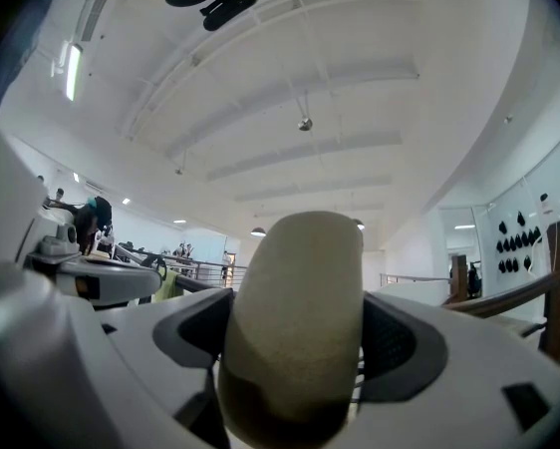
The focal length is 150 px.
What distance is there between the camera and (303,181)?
4487 mm

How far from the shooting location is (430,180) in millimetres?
1602

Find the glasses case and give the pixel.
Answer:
(295, 330)

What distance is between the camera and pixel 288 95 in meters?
2.021

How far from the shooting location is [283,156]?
11.725 ft

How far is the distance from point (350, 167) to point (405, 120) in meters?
1.771

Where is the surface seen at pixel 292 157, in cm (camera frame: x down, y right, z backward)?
(-166.3, 29.1, -348.7)

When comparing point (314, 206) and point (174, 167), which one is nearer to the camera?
point (174, 167)

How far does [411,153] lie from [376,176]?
155.2 centimetres

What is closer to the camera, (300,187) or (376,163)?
(376,163)

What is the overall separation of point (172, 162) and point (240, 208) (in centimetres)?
314.6

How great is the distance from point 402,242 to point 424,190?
249.7cm

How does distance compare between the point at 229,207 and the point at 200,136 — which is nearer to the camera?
the point at 200,136

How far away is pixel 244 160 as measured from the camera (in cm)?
392.5

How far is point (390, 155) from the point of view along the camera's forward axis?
2834 mm

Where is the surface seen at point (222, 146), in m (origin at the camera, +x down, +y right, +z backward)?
(-1.942, -1.468, -3.410)

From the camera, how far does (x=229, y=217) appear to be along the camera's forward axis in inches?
238.19

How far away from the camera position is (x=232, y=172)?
427.3 cm
